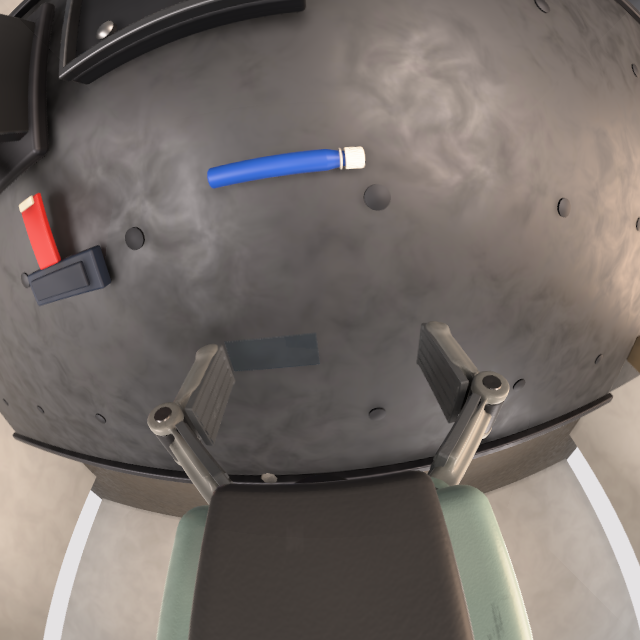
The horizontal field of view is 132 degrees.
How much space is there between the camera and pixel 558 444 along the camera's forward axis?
2.30 m

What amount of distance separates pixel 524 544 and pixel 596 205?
3.84 m

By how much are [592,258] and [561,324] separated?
0.13 meters

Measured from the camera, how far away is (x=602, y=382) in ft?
1.50

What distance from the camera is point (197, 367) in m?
0.11

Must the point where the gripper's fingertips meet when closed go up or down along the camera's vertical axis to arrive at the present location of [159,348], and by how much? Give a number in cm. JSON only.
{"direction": "down", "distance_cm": 2.4}

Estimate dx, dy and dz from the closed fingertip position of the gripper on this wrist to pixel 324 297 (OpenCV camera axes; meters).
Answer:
(0.004, -0.042, 0.184)

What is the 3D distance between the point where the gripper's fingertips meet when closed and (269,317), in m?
0.20

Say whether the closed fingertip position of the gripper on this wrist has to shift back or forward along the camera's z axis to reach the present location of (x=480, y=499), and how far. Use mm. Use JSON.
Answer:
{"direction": "back", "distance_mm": 93}

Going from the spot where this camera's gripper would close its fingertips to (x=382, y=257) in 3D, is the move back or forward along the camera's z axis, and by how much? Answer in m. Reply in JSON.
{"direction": "forward", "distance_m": 0.161}

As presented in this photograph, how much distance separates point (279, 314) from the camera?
328 mm

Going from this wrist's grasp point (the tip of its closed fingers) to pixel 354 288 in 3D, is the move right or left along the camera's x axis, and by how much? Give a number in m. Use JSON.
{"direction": "right", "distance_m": 0.038}

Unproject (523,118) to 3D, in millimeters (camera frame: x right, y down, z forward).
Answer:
(244, -242, 205)

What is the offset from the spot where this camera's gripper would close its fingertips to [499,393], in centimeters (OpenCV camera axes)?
(6.1, 0.9, -5.5)

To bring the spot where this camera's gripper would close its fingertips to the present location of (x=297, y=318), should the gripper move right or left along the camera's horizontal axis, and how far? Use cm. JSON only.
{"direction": "left", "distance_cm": 2.8}

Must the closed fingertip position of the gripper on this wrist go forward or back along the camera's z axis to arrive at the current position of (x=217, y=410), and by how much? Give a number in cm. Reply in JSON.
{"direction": "back", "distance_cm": 2.1}

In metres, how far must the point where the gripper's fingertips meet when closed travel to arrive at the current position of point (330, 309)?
0.19

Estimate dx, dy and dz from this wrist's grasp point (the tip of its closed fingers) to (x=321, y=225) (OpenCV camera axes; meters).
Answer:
(0.000, -0.115, 0.142)

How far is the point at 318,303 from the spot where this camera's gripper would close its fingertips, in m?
0.19

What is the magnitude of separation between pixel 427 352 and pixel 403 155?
222 mm
